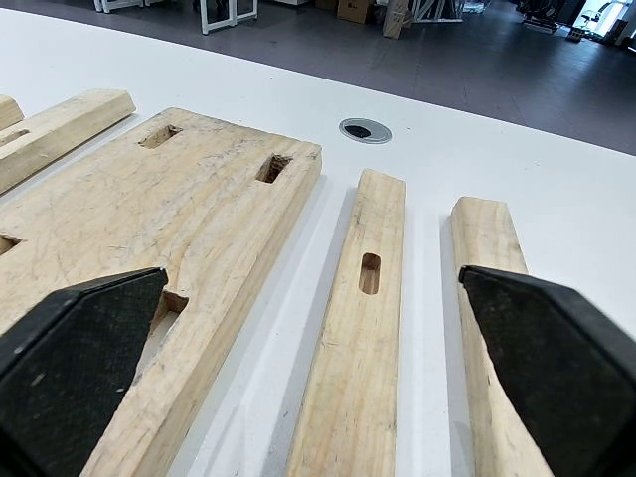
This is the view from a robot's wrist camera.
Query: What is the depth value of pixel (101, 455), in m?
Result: About 0.093 metres
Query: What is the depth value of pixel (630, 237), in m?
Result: About 0.258 metres
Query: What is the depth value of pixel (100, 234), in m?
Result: About 0.153 metres
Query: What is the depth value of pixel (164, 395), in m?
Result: About 0.107 metres
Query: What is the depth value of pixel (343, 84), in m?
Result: About 0.416 metres
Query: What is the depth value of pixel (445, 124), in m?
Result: About 0.368 metres
